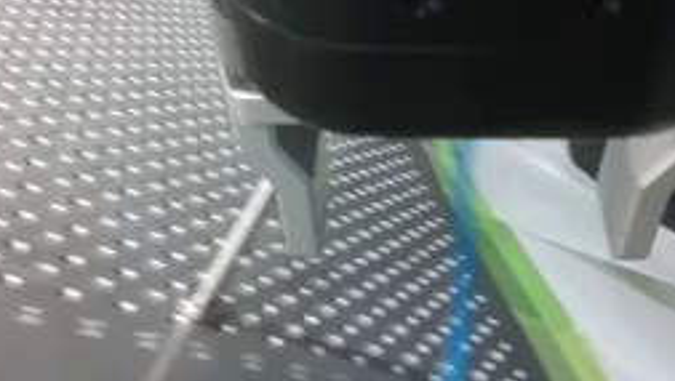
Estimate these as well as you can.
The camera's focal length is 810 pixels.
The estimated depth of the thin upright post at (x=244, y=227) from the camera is thirty-one centimetres.
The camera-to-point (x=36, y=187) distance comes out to thirty-four centimetres.
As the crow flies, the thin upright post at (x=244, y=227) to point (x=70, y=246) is seven centimetres.
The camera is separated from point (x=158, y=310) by thirty-one centimetres.
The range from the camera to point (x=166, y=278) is thirty-three centimetres.
